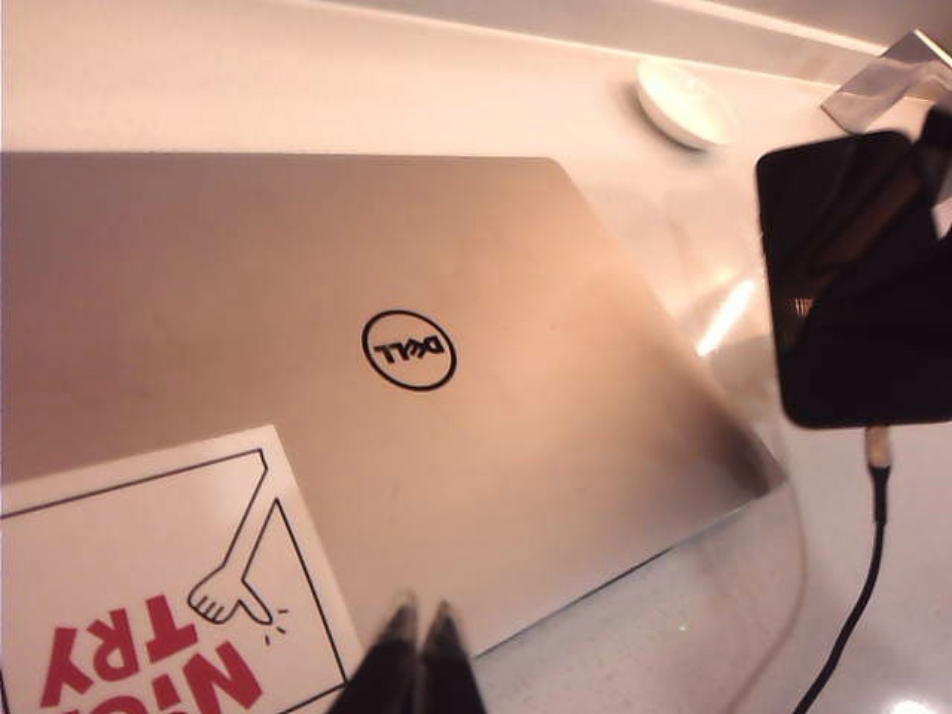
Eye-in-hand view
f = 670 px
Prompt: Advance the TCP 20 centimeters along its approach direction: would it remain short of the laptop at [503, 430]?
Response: No.

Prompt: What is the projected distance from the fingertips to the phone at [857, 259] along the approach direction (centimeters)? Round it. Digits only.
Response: 25

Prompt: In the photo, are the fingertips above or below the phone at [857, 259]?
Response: Below.

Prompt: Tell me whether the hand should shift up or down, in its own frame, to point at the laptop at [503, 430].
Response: down

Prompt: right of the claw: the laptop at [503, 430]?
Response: Yes.

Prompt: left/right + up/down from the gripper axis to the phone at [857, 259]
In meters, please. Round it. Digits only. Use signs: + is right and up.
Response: [0.18, -0.04]

